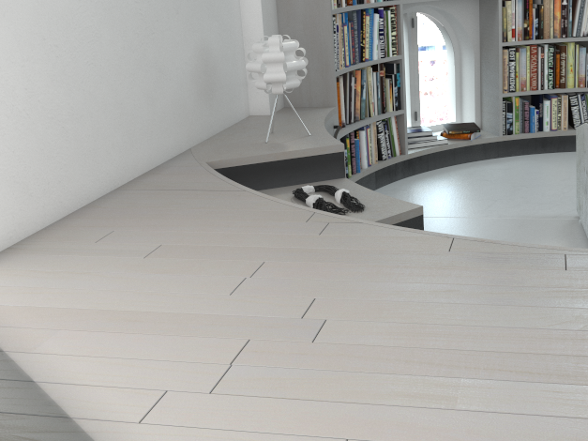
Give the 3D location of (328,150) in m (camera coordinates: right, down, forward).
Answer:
(0.17, -0.34, 4.08)

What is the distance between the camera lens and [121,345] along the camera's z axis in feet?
6.76

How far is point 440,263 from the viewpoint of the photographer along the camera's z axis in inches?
95.2

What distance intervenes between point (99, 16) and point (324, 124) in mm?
1687

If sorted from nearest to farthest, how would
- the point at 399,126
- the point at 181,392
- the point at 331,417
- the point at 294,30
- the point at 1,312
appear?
1. the point at 331,417
2. the point at 181,392
3. the point at 1,312
4. the point at 294,30
5. the point at 399,126

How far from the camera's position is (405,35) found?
1528 centimetres

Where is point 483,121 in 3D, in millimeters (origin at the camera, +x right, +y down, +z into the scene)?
(1546, -808, 6674)

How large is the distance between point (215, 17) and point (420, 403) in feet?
10.7

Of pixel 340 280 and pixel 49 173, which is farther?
pixel 49 173

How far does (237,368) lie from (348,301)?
43 centimetres

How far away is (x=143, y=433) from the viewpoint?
65.5 inches

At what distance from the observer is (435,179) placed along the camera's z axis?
236 inches

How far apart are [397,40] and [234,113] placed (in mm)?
1592

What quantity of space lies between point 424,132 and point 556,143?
1.11 meters

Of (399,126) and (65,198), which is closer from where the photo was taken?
(65,198)

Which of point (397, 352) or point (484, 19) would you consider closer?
point (397, 352)

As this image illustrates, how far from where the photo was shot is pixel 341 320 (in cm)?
209

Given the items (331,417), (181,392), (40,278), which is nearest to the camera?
(331,417)

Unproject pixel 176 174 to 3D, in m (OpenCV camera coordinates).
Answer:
(-0.51, -0.20, 3.71)

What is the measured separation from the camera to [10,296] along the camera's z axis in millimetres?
2437

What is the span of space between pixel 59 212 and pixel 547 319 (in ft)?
6.27

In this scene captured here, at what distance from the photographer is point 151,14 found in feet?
12.5

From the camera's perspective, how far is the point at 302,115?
4926 millimetres
